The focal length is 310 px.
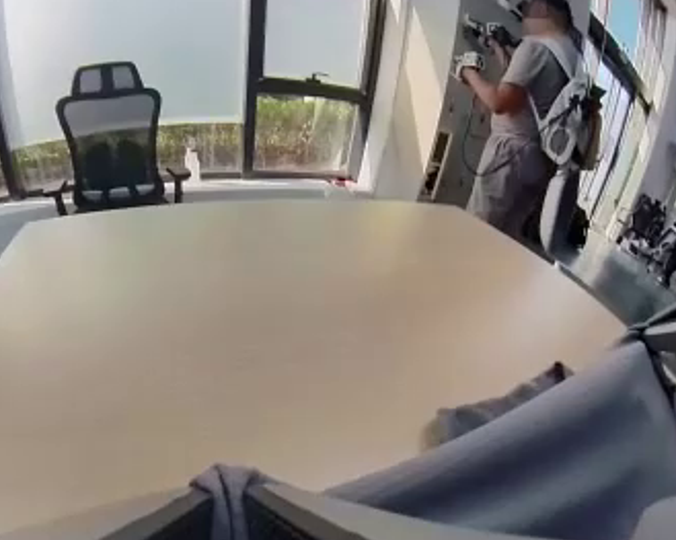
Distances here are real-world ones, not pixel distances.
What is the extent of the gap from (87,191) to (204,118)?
1.042 m

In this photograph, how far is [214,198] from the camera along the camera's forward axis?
6.523 ft

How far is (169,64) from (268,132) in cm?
84.0

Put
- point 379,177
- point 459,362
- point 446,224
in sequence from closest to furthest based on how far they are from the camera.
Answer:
point 459,362 < point 446,224 < point 379,177

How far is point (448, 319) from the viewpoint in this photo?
370mm

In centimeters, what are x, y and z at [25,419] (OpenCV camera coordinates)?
(-20.6, 9.7, 12.2)

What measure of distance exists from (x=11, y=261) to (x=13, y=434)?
0.307 m

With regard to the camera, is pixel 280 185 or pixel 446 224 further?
pixel 280 185

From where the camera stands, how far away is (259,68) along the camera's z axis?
2.005 m

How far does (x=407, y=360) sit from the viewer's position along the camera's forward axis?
0.940 feet

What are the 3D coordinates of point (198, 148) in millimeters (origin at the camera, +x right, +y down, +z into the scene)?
(-941, -922, 2093)

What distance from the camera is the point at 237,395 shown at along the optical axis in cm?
20.2

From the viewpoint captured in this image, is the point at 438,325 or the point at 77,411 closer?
the point at 77,411

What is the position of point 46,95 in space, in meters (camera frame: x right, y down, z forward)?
(-1.700, -1.280, 1.357)

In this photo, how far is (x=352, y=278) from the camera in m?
0.396

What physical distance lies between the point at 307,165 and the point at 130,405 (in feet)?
8.591

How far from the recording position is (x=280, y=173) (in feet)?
8.171

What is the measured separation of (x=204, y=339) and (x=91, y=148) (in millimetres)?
1617

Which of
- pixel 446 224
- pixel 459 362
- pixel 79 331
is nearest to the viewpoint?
pixel 79 331

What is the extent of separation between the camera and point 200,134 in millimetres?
2050

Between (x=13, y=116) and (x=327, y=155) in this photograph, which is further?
(x=327, y=155)

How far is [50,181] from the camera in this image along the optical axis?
1580 millimetres

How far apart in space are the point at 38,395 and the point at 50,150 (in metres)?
2.347
